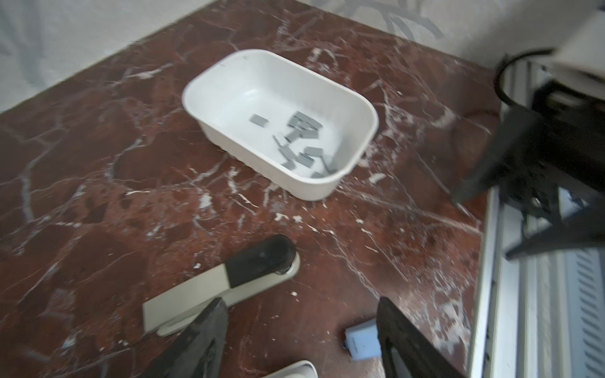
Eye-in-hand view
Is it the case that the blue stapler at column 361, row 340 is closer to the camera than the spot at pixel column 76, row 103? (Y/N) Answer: Y
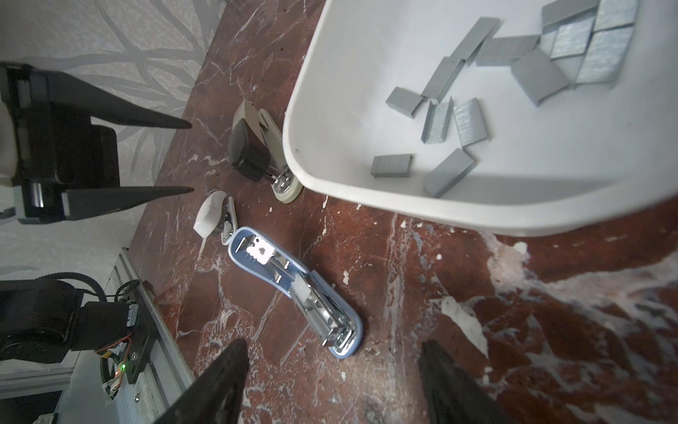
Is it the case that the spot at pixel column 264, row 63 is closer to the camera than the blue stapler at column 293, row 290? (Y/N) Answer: N
